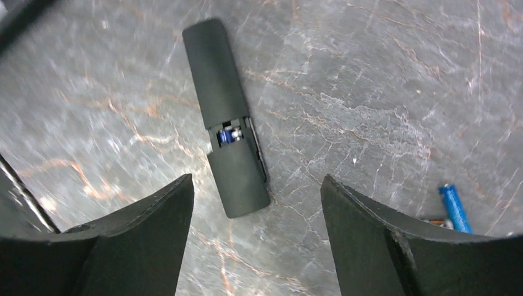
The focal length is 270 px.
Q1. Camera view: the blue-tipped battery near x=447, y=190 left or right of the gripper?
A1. right

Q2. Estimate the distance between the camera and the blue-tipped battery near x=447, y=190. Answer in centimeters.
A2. 19.1

